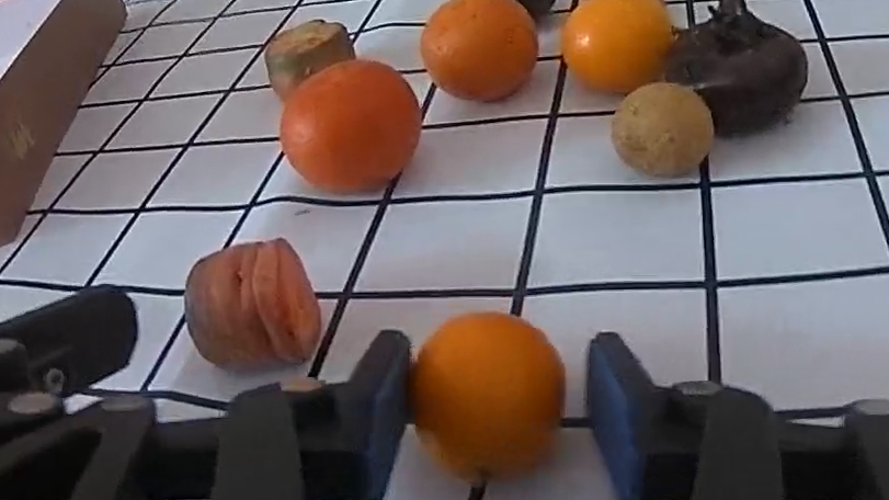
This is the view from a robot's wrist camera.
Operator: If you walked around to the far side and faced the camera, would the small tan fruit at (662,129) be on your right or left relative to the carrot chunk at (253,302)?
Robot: Left.
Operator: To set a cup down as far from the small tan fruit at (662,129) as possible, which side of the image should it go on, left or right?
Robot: Left.
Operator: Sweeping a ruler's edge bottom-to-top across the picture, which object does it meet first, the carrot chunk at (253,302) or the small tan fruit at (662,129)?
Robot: The carrot chunk.
